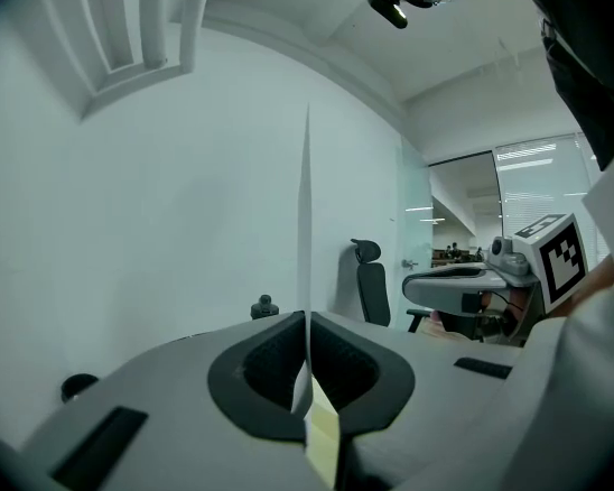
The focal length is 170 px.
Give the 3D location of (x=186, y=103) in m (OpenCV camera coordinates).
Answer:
(-0.641, -0.748, 0.604)

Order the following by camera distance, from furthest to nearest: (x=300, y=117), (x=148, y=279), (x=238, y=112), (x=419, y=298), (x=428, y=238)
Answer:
(x=428, y=238) → (x=300, y=117) → (x=238, y=112) → (x=148, y=279) → (x=419, y=298)

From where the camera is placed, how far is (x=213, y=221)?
0.75 m

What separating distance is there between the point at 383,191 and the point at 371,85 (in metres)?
1.62

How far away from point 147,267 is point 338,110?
5.649ft

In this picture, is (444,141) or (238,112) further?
(444,141)

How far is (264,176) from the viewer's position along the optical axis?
2.890 feet

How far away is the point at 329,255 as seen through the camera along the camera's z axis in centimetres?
115.8

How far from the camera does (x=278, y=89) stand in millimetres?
886

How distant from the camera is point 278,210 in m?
0.94

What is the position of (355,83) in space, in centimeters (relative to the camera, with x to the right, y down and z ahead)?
(57.4, -184.4, 142.0)

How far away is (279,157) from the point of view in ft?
3.03

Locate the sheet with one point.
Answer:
(306, 229)

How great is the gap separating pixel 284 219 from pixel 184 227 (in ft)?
1.72

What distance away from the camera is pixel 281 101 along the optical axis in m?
0.91

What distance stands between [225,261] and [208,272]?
98mm

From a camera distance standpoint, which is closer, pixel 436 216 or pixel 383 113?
pixel 383 113

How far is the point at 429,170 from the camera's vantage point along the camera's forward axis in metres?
2.20
